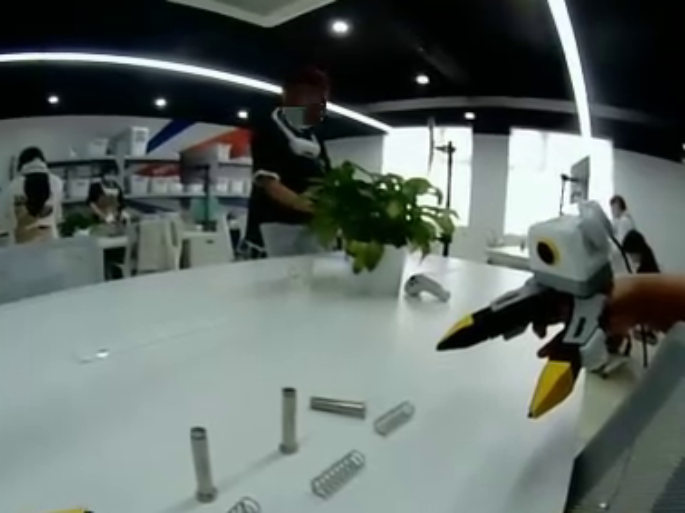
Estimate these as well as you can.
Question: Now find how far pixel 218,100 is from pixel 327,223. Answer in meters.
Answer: 5.06

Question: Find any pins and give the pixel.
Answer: 289,419

